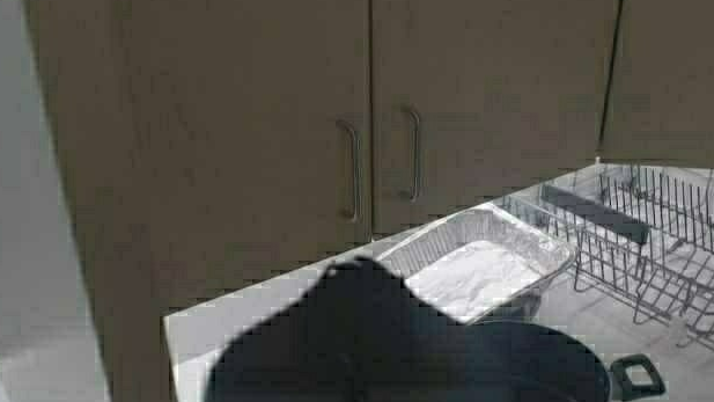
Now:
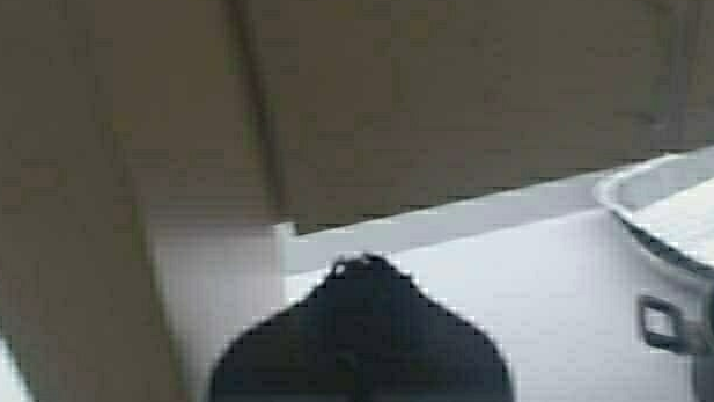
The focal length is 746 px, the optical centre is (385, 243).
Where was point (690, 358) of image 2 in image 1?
out of view
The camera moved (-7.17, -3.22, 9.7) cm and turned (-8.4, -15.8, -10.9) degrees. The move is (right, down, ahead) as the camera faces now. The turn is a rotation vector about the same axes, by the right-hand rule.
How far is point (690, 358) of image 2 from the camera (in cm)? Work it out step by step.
Match in image 1: out of view, so can't triangulate
Depth by eye ≈ 82.7 cm
